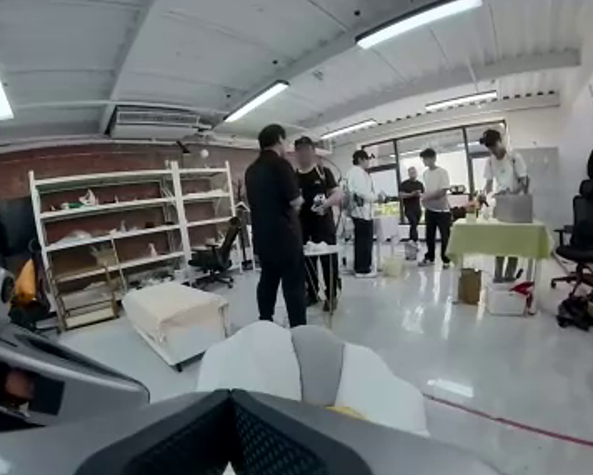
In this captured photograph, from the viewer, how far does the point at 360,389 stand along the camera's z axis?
86.7 cm

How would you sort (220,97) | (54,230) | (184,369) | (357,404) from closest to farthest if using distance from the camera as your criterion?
(357,404)
(184,369)
(54,230)
(220,97)

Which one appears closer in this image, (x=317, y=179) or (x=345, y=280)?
(x=317, y=179)

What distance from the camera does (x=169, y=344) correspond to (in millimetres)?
1363

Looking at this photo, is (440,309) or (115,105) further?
(115,105)

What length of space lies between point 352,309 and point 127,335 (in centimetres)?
222.9

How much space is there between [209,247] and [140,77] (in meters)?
2.58

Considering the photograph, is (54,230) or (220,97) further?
(220,97)

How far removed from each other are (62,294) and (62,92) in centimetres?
251.4

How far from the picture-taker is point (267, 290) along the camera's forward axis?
188.3 cm

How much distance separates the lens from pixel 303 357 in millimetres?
924

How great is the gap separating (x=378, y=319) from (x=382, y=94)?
12.413ft

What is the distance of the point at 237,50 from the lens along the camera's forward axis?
97.82 inches

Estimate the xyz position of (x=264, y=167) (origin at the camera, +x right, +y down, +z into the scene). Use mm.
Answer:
(-202, -461, 1633)

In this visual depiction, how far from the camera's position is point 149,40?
6.151 feet

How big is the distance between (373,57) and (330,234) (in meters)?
2.51

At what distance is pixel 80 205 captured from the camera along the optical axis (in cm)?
248.6

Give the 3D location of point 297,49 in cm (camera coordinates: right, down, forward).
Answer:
(9.9, -219.9, 267.9)

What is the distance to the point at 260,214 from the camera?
1689mm

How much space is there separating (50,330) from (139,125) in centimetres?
298.8

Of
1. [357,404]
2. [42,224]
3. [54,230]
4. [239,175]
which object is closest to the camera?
[357,404]

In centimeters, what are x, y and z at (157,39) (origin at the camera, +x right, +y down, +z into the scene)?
(-121.7, -198.6, 189.9)

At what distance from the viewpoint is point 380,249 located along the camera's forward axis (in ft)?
13.05
